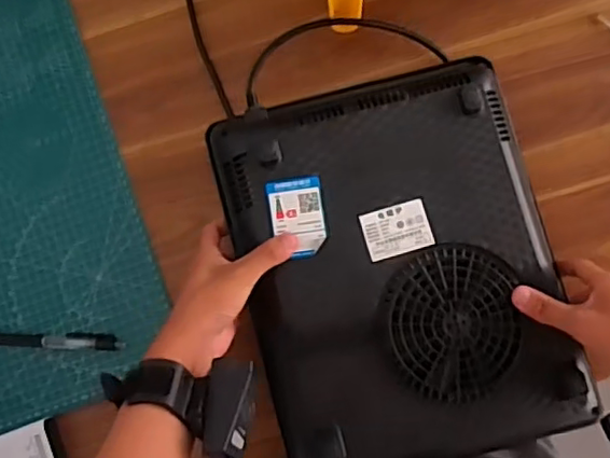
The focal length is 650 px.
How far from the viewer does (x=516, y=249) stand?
548 mm

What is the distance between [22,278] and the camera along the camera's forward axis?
2.135 feet

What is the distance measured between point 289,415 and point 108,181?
29.5cm

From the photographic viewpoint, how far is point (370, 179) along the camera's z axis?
55.2 centimetres

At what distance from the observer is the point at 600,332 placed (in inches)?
19.45

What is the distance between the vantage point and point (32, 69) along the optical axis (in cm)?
66.4

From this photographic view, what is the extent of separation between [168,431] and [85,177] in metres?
0.318

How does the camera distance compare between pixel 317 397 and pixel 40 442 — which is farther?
pixel 40 442

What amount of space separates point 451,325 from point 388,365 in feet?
0.202

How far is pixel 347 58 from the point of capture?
64.7 centimetres

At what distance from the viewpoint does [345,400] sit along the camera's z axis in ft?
1.772

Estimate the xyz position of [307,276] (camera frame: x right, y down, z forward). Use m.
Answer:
(0.002, 0.040, 0.543)

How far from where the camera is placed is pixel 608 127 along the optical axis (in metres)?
0.630

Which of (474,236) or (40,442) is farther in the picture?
(40,442)

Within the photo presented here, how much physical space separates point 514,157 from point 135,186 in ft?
1.190

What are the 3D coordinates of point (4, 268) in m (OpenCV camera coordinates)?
(-0.307, 0.041, 0.651)

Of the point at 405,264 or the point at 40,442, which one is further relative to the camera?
the point at 40,442

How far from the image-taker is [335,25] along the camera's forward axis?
612mm

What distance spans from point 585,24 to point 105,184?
49.7cm

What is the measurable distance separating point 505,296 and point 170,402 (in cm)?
28.5

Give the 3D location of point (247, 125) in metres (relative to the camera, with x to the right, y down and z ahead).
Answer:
(-0.051, -0.092, 0.570)
